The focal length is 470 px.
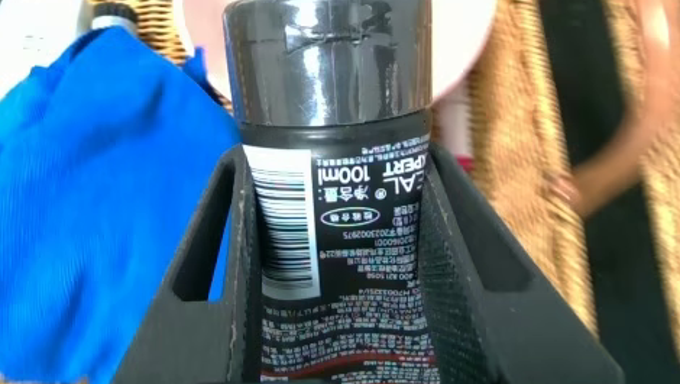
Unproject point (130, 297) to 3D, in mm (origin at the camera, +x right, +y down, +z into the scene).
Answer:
(-76, 38, 164)

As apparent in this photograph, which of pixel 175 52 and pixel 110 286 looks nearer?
pixel 110 286

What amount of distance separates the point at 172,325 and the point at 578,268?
179mm

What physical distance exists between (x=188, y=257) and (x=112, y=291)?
9.5cm

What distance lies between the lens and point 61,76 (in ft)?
0.614

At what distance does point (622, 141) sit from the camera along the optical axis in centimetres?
17.8

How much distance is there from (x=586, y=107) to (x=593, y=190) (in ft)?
0.389

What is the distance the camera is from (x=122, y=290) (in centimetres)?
16.4

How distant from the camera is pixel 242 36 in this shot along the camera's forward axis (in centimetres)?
9.9

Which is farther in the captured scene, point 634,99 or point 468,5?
point 634,99

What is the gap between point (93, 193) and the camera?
0.169 metres

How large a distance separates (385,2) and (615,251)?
241 mm

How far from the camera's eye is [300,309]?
0.370ft

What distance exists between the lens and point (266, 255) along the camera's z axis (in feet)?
0.363

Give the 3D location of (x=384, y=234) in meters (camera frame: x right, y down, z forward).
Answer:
(0.010, 0.009, 0.108)

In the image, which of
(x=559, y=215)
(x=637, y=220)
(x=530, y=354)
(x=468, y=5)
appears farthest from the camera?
(x=637, y=220)

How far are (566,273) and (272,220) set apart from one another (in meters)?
0.148

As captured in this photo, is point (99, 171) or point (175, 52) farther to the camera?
point (175, 52)

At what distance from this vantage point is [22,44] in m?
0.251

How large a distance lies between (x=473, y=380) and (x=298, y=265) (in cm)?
4.5

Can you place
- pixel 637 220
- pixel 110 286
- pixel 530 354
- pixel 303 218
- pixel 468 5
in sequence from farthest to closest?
pixel 637 220
pixel 468 5
pixel 110 286
pixel 303 218
pixel 530 354

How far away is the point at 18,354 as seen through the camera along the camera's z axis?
0.162 meters

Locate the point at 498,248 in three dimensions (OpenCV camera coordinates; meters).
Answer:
(0.030, 0.011, 0.092)
